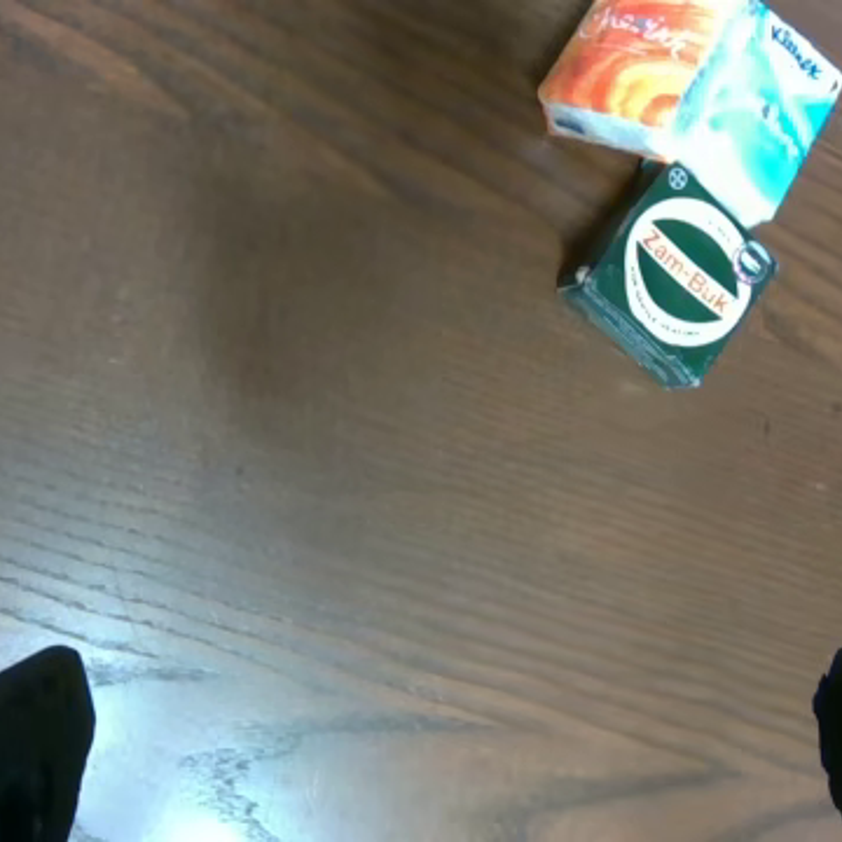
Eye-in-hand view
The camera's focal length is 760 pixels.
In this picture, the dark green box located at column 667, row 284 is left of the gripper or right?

right

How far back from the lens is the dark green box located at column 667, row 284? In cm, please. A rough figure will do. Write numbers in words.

twenty-eight centimetres

